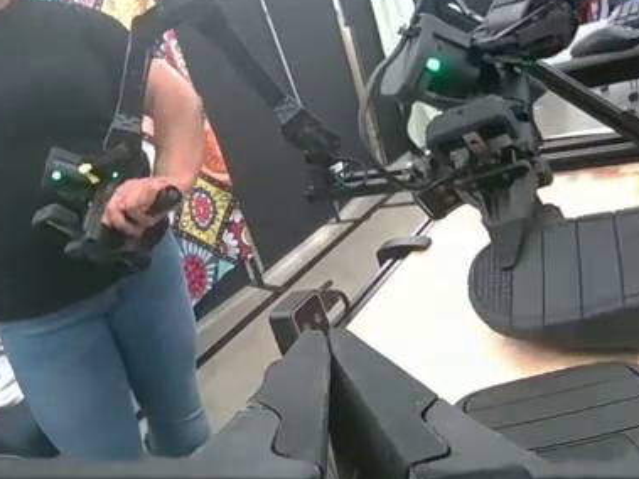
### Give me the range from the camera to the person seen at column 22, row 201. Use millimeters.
697 millimeters

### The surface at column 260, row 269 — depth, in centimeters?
285.0 centimeters

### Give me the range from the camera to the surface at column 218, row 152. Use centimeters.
258.5 centimeters

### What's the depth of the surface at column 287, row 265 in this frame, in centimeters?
300.9 centimeters

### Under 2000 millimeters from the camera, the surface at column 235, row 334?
no

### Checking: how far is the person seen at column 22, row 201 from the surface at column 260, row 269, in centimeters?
216.4 centimeters

